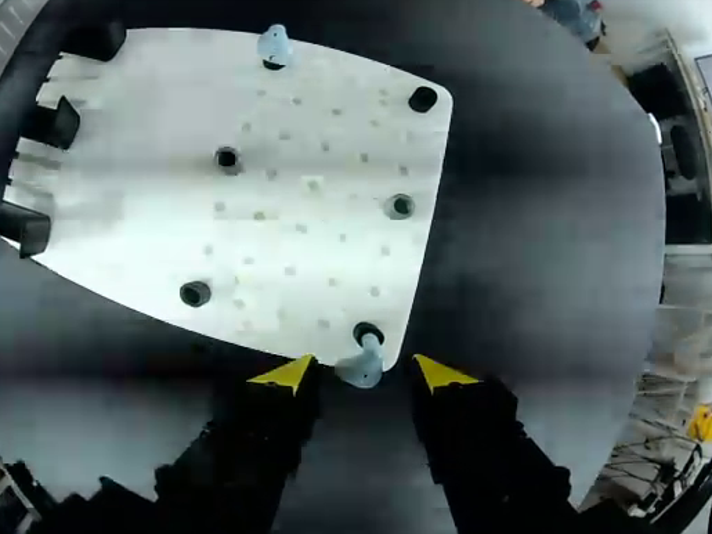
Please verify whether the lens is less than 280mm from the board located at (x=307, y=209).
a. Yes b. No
a

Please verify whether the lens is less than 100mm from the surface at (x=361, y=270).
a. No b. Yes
a

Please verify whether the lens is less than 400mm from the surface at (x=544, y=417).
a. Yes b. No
a

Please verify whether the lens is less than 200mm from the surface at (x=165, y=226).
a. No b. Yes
b

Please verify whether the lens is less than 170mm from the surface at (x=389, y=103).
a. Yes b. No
a

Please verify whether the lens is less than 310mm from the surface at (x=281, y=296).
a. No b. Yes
b

